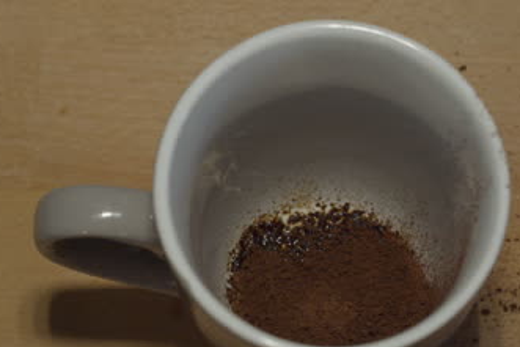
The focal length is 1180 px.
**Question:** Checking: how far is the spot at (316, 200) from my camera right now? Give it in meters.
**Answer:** It's 0.352 meters away.

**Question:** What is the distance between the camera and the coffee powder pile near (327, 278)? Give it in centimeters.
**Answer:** That's 32.9 centimeters.

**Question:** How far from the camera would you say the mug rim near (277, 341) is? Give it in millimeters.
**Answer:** Roughly 270 millimeters.

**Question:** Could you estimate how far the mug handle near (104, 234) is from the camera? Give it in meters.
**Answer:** It's roughly 0.286 meters from the lens.

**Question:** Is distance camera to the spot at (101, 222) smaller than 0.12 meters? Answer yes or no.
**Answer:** No

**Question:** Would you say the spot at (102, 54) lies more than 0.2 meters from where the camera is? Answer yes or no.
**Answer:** Yes

